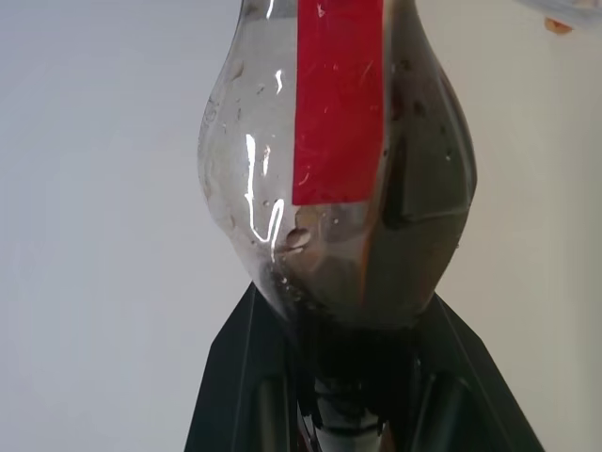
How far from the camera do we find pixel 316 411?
0.236 ft

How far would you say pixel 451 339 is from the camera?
2.68 inches

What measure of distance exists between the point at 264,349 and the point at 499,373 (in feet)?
0.138

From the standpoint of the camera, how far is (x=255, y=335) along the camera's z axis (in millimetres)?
66

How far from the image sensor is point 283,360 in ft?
0.203

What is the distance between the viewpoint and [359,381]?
67 millimetres

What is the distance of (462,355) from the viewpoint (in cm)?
6.6

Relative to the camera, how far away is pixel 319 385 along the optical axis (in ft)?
0.224

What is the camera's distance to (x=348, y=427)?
0.239 feet

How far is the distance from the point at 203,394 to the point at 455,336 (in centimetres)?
4.6

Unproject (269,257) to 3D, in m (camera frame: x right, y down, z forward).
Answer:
(-0.005, 0.005, 0.062)

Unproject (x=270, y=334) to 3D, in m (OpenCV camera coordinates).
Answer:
(-0.005, 0.019, 0.066)

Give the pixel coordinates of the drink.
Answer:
(414, 187)
